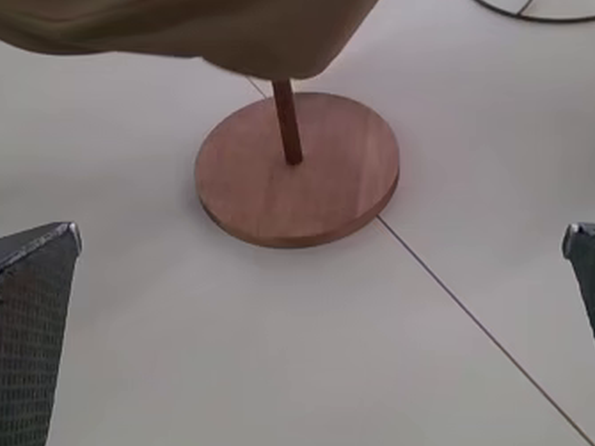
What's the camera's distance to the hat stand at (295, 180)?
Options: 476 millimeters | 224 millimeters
476 millimeters

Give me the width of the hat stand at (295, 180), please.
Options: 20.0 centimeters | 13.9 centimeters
13.9 centimeters

